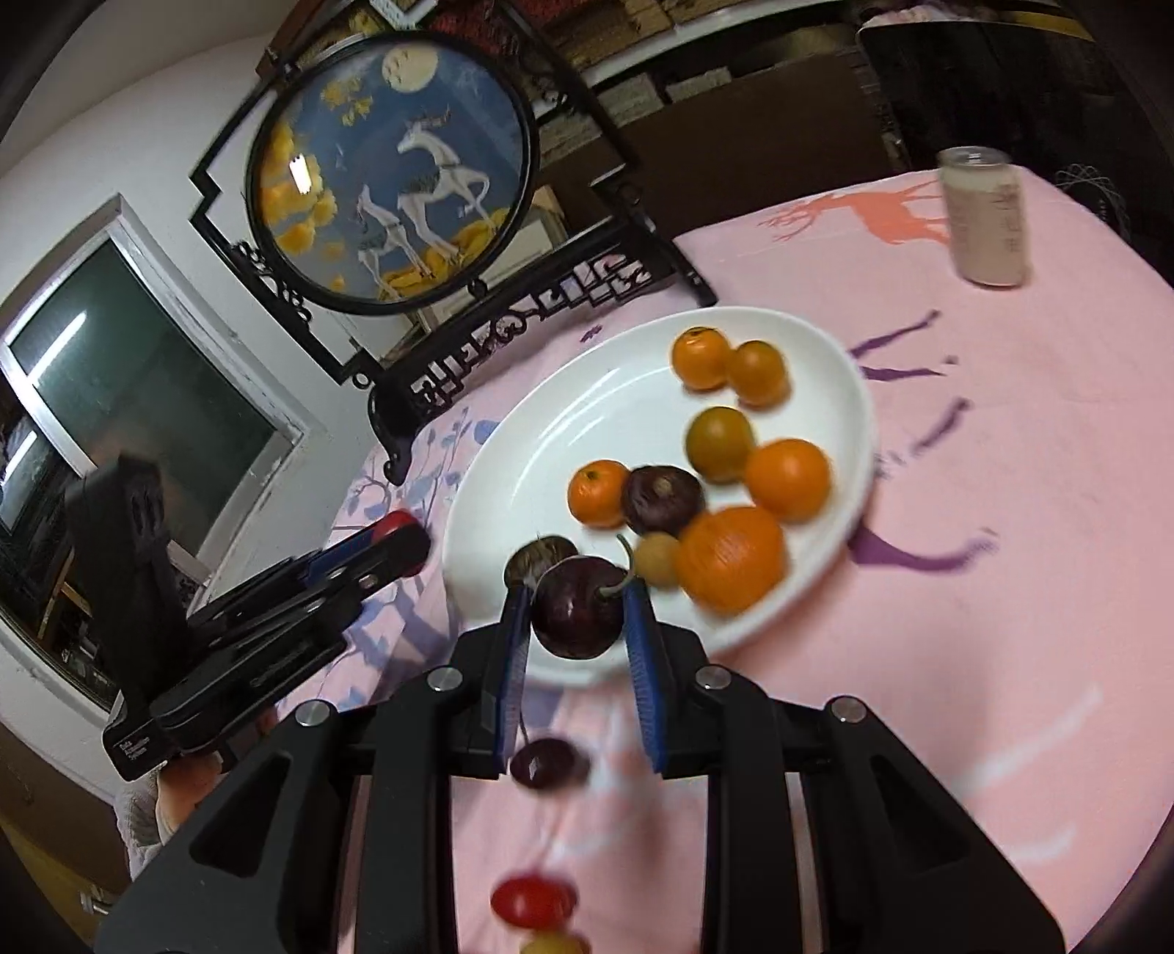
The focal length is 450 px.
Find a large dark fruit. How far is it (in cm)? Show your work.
Location: (658, 498)
Endpoints: (621, 501), (704, 501)
Span in the image = 704 − 621 = 83 px
Physical span ≈ 4.0 cm
Depth = focal length × physical span / span in the image = 450 × 4.0 / 83 = 21.7 cm
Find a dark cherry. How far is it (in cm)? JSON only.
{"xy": [552, 763], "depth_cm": 15.6}
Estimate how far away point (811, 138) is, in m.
0.671
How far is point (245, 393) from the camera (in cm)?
110.1
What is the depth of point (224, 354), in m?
1.015
